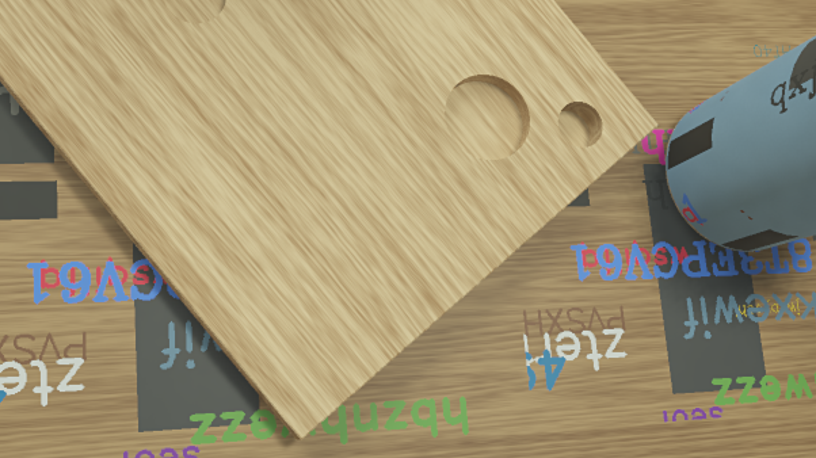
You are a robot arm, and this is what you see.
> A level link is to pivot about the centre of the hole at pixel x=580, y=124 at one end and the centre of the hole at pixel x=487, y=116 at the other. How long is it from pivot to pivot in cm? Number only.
3.8
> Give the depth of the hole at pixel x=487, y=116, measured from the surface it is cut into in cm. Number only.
0.7
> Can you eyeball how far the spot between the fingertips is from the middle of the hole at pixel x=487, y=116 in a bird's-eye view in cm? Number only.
16.2
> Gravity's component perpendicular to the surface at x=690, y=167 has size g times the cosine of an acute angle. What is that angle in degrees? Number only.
90
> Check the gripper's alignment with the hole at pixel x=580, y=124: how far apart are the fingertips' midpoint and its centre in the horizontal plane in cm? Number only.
18.7
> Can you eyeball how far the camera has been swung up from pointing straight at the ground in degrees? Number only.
20
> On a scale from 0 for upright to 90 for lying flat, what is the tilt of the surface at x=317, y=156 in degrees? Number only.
90
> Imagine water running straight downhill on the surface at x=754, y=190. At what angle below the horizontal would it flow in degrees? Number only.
90
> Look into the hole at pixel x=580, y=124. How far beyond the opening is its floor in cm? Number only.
1.1
